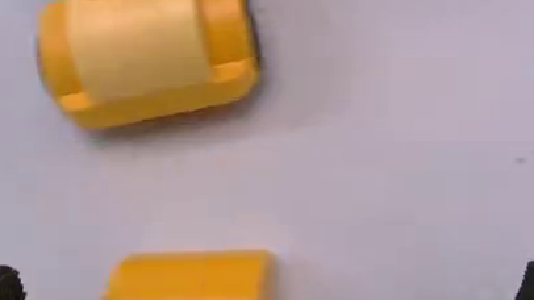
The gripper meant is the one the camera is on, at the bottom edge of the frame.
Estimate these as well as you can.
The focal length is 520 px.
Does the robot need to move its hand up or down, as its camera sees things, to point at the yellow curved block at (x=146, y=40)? Up.
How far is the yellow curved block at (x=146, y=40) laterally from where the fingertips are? 1.3 inches to the left.
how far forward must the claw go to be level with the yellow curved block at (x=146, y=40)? 2.2 inches.
